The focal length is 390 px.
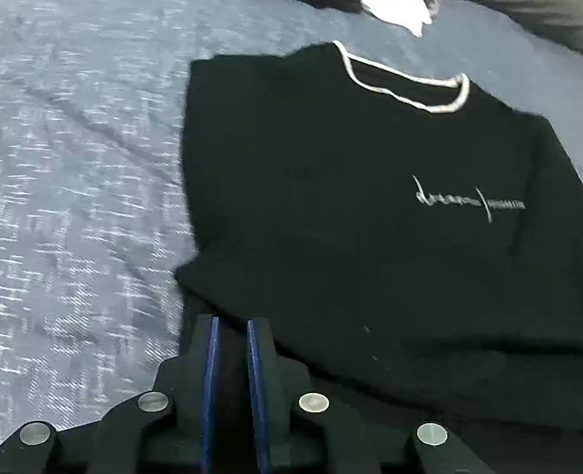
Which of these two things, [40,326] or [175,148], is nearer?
[40,326]

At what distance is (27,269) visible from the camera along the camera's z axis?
0.524ft

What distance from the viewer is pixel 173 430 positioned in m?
0.07

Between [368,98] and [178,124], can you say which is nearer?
[178,124]

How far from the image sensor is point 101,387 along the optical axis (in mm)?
150

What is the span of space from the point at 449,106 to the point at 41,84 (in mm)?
371

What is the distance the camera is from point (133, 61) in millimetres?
269

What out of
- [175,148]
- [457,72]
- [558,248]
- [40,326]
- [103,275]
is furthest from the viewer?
[457,72]

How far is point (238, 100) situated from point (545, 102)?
55.6cm

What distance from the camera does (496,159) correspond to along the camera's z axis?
0.33m

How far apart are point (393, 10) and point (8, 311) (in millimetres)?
595

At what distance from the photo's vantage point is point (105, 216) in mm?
189

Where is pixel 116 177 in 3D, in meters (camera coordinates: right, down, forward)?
(-0.100, -0.034, 0.204)

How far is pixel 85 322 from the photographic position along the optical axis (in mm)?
159

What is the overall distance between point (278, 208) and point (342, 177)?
5.6cm

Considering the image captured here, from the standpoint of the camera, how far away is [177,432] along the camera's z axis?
7.2 centimetres

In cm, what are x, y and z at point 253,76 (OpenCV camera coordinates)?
(-2.6, -12.0, 27.1)

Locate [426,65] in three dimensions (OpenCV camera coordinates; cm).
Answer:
(17.5, -20.8, 42.9)

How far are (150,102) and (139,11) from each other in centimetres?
15.7

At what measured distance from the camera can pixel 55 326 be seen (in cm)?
15.3

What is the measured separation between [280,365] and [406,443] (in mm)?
41

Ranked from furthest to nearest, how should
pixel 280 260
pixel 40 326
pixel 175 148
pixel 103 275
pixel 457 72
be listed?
pixel 457 72, pixel 175 148, pixel 280 260, pixel 103 275, pixel 40 326

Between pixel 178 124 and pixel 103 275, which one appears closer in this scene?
pixel 103 275
